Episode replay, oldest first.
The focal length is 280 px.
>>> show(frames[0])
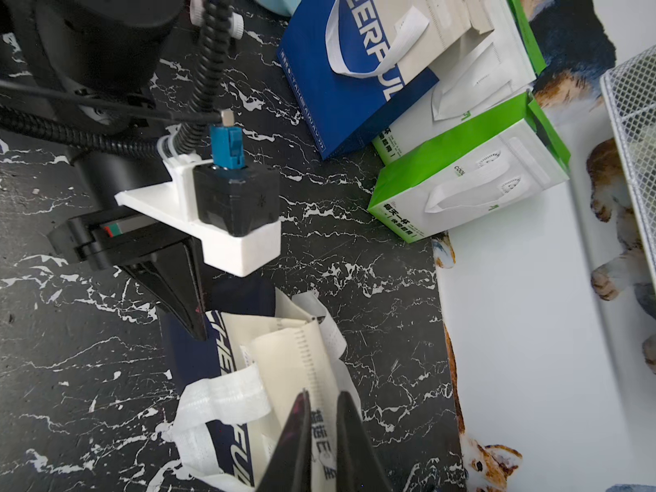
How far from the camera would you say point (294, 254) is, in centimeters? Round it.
Looking through the camera, point (294, 254) is about 42 centimetres away.
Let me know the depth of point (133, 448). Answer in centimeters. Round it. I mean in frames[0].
Point (133, 448) has a depth from the camera of 29 centimetres.
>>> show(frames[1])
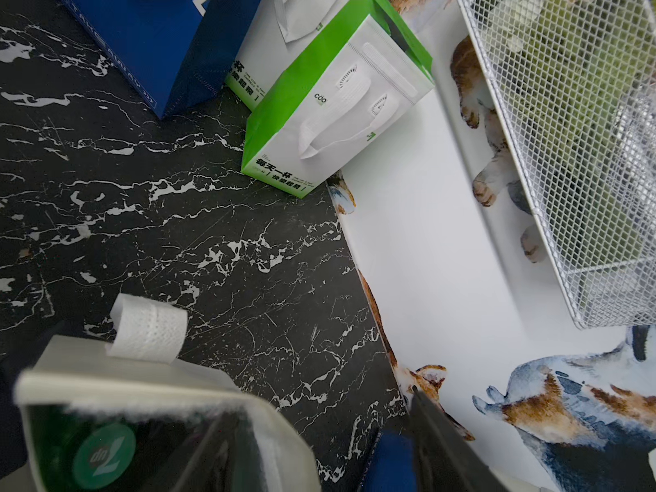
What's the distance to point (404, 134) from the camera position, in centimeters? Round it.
Point (404, 134) lies at roughly 47 centimetres from the camera.
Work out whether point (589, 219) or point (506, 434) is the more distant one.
In terms of distance to the camera, between point (589, 219) and point (506, 434) the larger belongs to point (506, 434).
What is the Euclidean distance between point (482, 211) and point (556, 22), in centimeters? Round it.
The distance from point (482, 211) to point (556, 22) is 23 centimetres.
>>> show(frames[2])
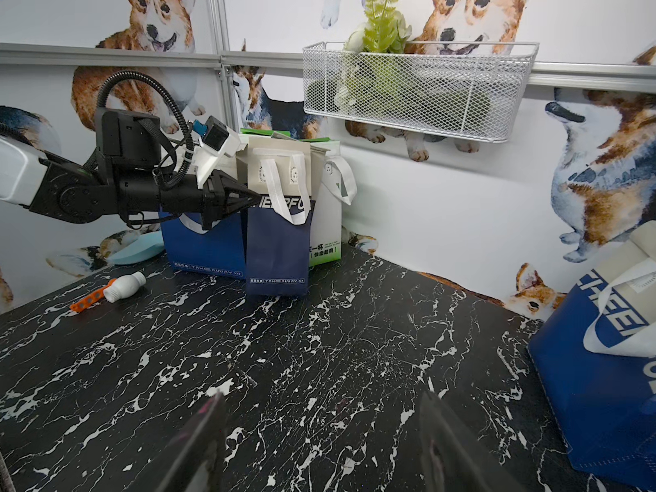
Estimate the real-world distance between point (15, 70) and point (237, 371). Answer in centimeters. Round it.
Between point (15, 70) and point (237, 371), the distance is 66 centimetres.
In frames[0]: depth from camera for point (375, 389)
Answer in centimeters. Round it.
The distance between the lens and point (375, 389) is 46 centimetres.
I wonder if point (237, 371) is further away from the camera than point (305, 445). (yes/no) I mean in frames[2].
Yes
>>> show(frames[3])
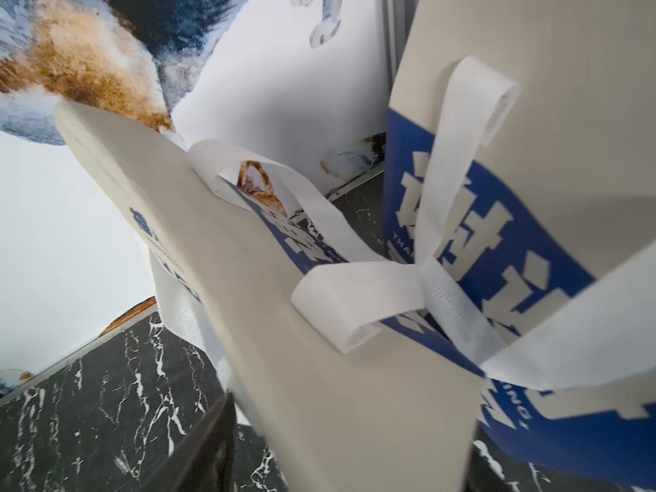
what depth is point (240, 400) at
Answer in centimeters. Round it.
From the lens, point (240, 400) is about 7 centimetres away.
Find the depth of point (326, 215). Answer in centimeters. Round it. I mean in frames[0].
Seen from the camera, point (326, 215) lies at a depth of 47 centimetres.
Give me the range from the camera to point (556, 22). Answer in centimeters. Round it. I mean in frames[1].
Measured from the camera, point (556, 22) is 24 centimetres away.
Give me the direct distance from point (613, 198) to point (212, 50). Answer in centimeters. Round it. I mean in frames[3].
Going straight from point (613, 198) to point (212, 50) covers 28 centimetres.
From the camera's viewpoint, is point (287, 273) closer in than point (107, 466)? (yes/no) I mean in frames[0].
No
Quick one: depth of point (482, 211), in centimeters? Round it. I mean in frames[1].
Along the camera's viewing axis, point (482, 211) is 42 centimetres out.
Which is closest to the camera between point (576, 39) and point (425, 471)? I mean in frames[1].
Weighing point (576, 39) against point (425, 471) for camera distance, the nearer is point (425, 471).
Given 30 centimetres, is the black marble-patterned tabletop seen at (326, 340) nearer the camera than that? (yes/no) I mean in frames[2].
No
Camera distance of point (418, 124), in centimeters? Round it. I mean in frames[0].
Point (418, 124) appears at a camera distance of 48 centimetres.
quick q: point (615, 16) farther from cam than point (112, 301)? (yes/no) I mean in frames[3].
No
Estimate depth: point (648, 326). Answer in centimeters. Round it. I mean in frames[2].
The depth of point (648, 326) is 32 centimetres.
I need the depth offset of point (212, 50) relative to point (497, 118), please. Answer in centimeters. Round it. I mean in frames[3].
Point (212, 50) is farther from the camera than point (497, 118) by 12 centimetres.
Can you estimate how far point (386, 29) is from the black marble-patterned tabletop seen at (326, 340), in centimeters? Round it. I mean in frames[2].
Straight-line distance, the black marble-patterned tabletop seen at (326, 340) to point (386, 29): 51 centimetres.
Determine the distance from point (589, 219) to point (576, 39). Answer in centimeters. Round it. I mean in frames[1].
As the crow flies, point (589, 219) to point (576, 39) is 14 centimetres.
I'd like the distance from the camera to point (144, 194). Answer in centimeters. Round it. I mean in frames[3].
From the lens, point (144, 194) is about 10 centimetres away.
